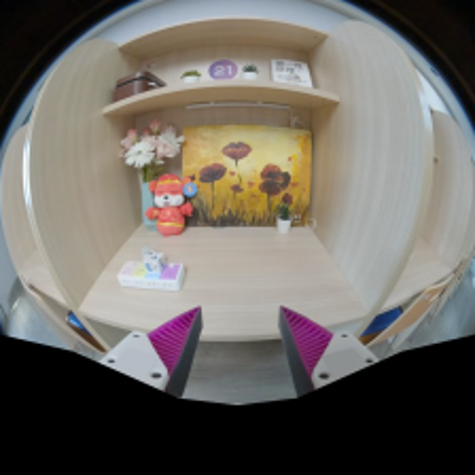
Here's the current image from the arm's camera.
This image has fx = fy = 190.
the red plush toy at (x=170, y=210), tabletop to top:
207mm.
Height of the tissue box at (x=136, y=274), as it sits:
38mm.
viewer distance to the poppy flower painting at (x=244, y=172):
668mm.
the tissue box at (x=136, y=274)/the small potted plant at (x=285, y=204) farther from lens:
The small potted plant.
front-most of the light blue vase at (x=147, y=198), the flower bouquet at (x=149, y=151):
The flower bouquet.
